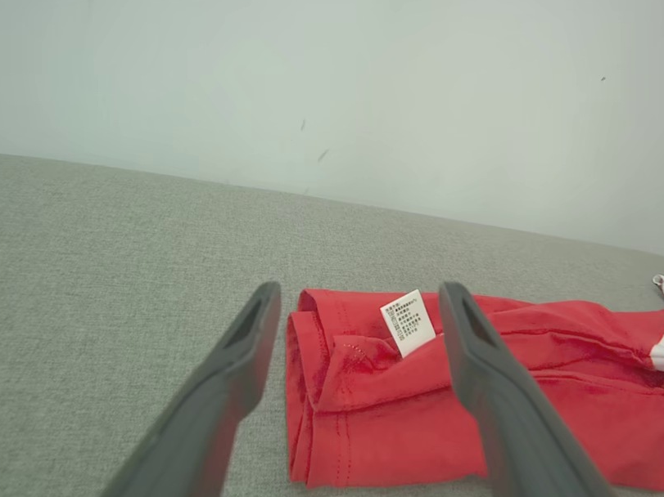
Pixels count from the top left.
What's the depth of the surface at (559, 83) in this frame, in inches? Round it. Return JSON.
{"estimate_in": 21}
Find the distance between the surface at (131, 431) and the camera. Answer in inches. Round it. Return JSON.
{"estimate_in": 7}
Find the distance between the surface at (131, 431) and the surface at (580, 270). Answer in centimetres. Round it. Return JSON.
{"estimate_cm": 43}
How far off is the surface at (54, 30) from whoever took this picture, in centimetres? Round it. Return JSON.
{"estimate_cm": 42}
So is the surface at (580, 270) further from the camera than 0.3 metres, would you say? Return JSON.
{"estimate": true}
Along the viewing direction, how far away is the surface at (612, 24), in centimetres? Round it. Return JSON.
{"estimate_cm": 50}
